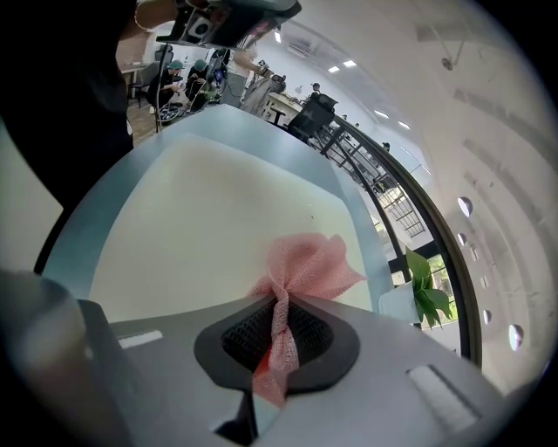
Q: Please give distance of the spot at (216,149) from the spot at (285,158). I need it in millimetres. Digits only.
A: 288
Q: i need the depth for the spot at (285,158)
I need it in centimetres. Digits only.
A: 40.7
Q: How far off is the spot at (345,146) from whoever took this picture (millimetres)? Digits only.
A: 3314
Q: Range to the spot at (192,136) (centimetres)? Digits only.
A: 15.7
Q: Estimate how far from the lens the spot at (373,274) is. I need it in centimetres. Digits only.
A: 31.7
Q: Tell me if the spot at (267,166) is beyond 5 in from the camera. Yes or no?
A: Yes.
